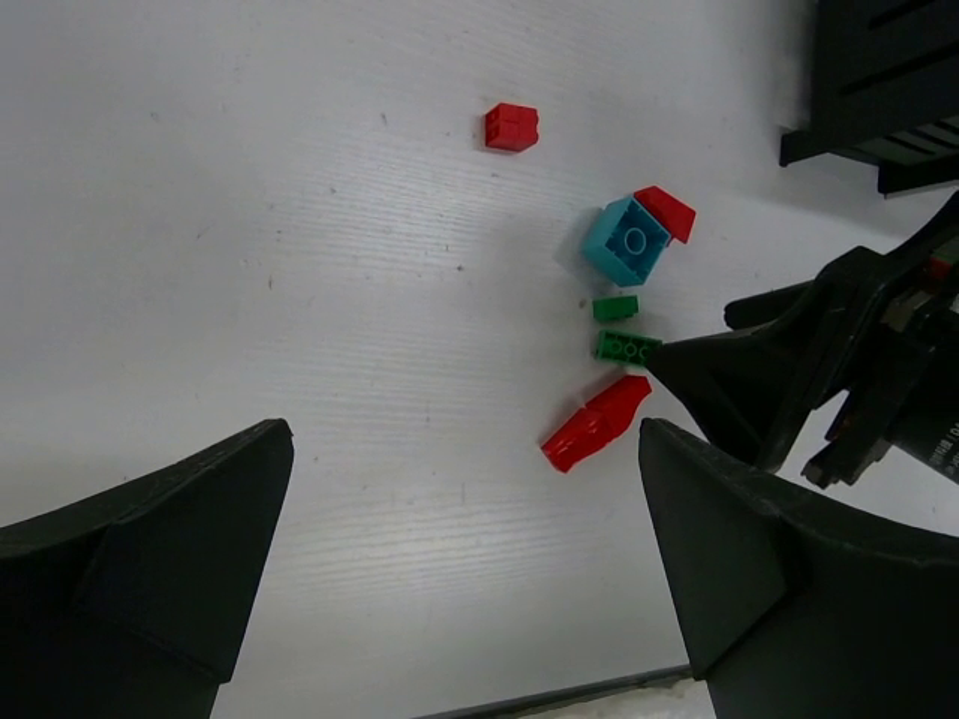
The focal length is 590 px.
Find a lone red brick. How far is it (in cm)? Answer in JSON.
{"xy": [510, 126], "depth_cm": 26.6}
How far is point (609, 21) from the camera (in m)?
0.303
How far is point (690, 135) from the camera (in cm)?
33.0
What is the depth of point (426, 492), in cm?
27.4
